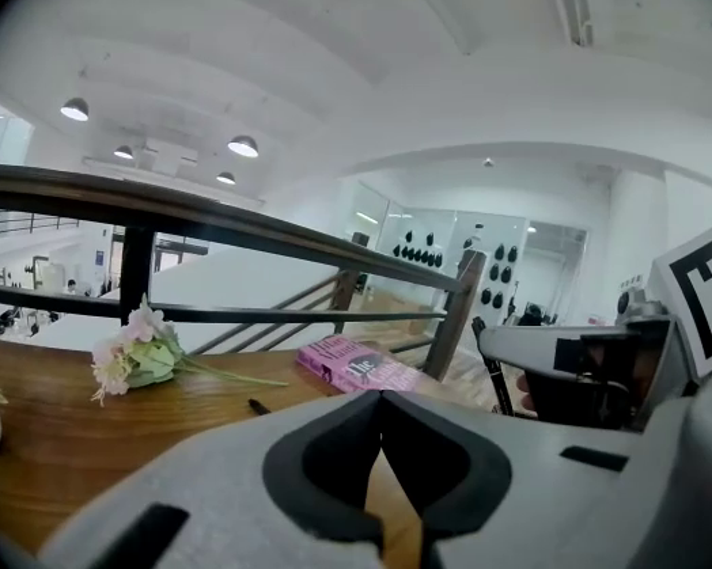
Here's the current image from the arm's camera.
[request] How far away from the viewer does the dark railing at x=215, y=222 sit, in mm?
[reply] roughly 354 mm
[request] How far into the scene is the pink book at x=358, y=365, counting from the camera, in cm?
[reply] roughly 41.8 cm
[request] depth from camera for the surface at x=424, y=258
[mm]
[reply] roughly 3912 mm
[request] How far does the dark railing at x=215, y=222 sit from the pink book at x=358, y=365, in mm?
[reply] roughly 409 mm
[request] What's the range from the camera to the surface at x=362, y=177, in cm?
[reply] roughly 351.0 cm
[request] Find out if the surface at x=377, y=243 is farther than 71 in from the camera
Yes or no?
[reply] yes
